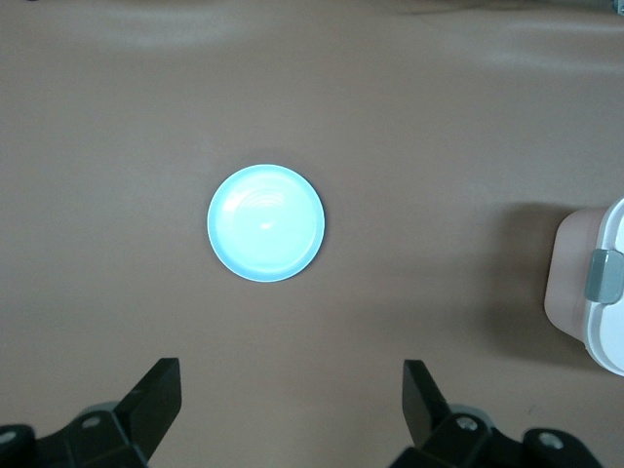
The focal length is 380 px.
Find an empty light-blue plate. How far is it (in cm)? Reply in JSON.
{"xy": [265, 222], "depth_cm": 61.2}
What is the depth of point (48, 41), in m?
0.614
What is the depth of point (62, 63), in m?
0.614
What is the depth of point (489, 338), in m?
0.615
